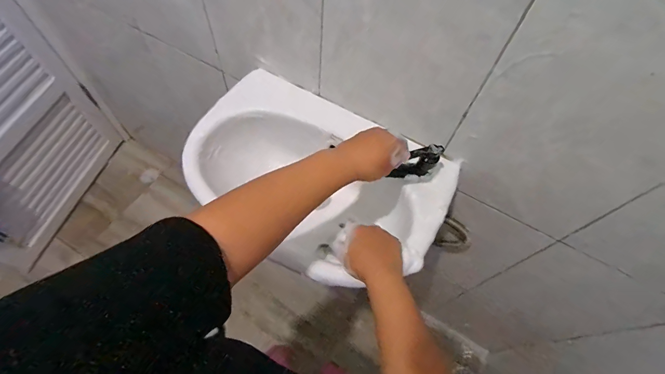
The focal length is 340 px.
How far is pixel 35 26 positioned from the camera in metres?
1.061

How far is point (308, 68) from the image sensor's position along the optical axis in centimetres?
60.2

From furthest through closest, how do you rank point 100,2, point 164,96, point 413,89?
point 164,96
point 100,2
point 413,89

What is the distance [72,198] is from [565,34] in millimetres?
1677

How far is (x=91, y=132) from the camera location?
137.1 cm

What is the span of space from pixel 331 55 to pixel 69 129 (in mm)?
1252

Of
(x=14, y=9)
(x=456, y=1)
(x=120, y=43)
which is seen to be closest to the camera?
(x=456, y=1)

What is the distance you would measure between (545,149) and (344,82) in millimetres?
321

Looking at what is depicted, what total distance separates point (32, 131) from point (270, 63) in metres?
1.050

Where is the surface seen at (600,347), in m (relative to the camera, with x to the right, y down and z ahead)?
(0.545, 0.326, 0.686)

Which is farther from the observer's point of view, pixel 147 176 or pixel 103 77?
pixel 147 176

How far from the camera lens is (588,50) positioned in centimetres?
35.8

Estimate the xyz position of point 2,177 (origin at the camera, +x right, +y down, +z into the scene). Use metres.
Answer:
(-1.105, -0.032, 1.131)

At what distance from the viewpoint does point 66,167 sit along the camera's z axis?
1328 mm

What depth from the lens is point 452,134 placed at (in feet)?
1.754

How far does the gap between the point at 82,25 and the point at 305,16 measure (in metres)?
1.064

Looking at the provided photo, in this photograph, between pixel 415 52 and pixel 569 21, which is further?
pixel 415 52

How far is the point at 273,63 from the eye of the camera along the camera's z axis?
648mm

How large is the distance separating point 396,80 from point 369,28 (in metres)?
0.089

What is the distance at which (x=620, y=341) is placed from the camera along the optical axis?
66.0cm

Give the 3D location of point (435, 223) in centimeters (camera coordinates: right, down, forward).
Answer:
(15.6, 5.6, 51.3)

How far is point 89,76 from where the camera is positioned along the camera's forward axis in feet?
4.109

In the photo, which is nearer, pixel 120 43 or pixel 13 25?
pixel 13 25
